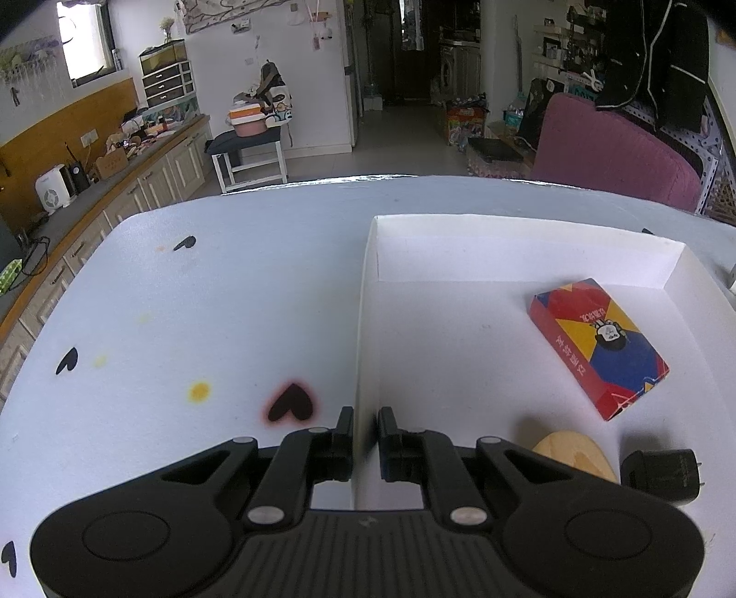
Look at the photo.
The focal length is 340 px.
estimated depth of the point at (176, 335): 22 centimeters.
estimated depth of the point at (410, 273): 23 centimeters.
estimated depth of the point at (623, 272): 21 centimeters.
